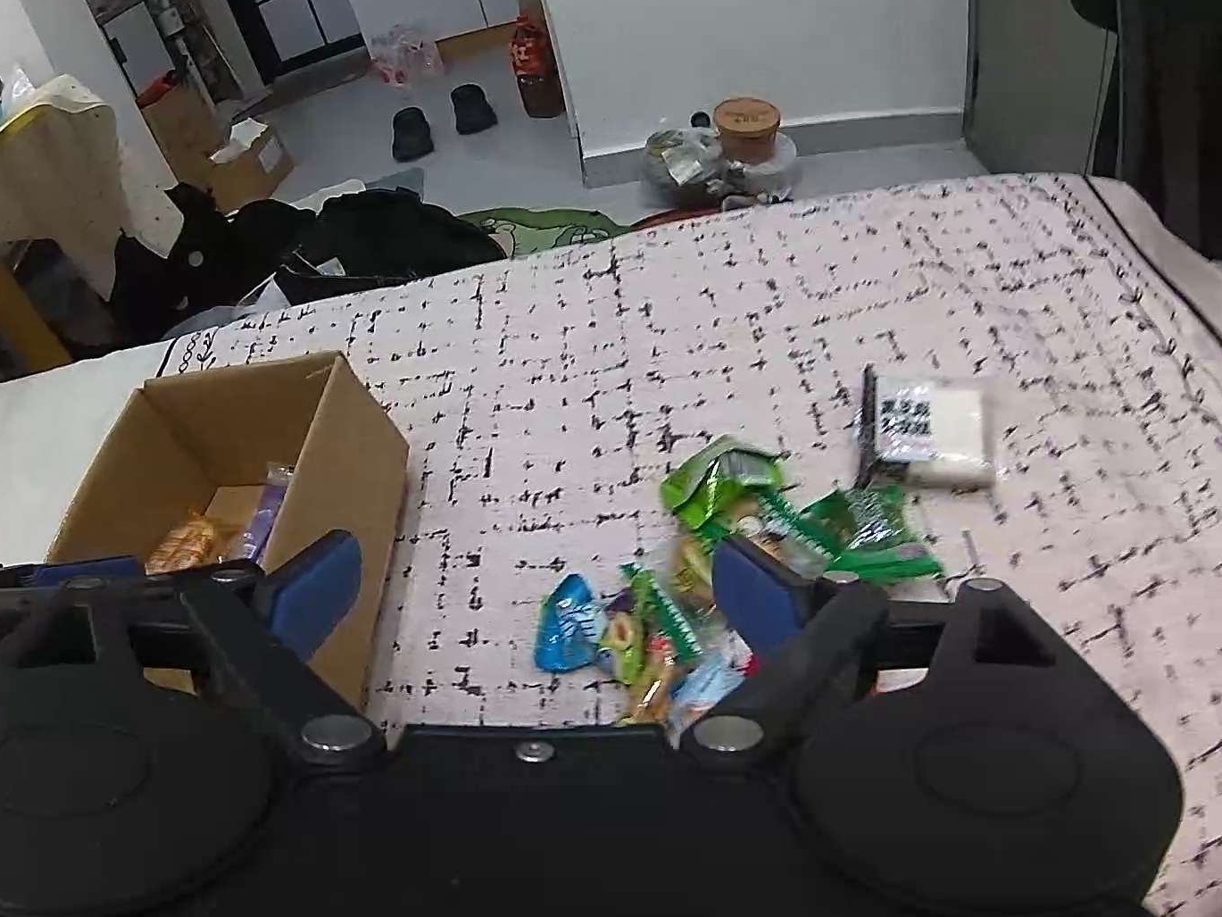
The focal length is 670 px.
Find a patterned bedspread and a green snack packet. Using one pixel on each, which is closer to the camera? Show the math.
Patterned bedspread: at (548, 386), depth ≈ 41.2 cm
Green snack packet: at (731, 467), depth ≈ 30.1 cm
Comparison: 30.1 < 41.2
Closer: green snack packet
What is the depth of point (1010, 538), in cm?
25.2
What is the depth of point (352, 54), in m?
2.769
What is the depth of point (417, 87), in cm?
220.7
